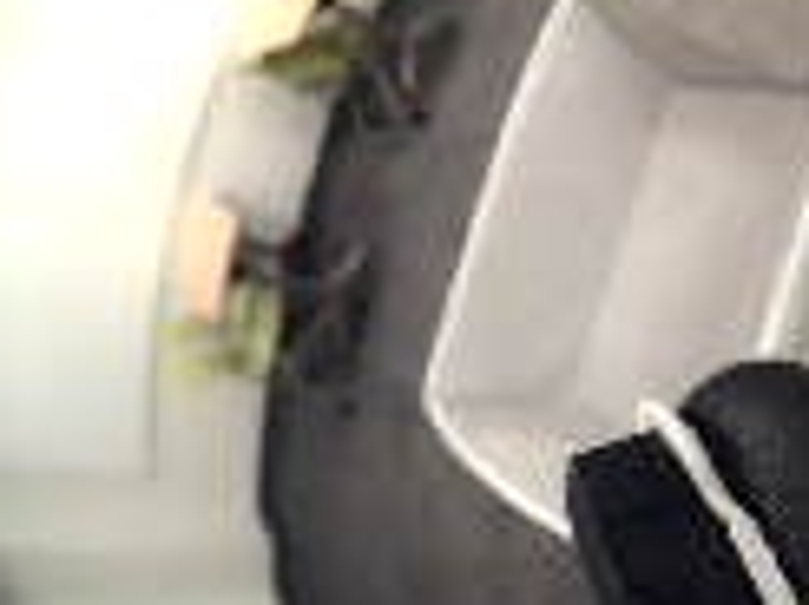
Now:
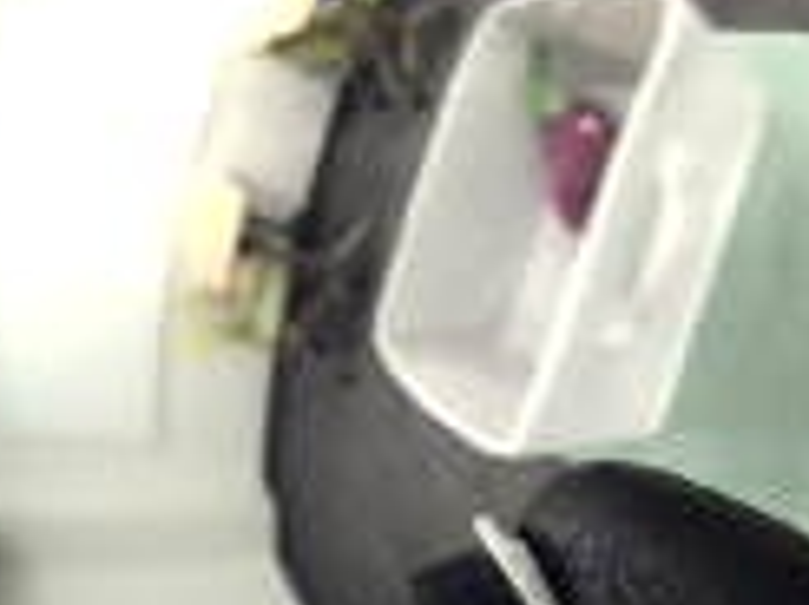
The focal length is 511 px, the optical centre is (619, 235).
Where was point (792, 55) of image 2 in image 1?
out of view
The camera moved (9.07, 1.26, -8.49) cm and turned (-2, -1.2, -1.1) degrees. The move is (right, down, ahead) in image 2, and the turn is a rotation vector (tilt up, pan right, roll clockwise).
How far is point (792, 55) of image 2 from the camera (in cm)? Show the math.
In image 1: out of view, so can't triangulate
Depth ≈ 42.3 cm
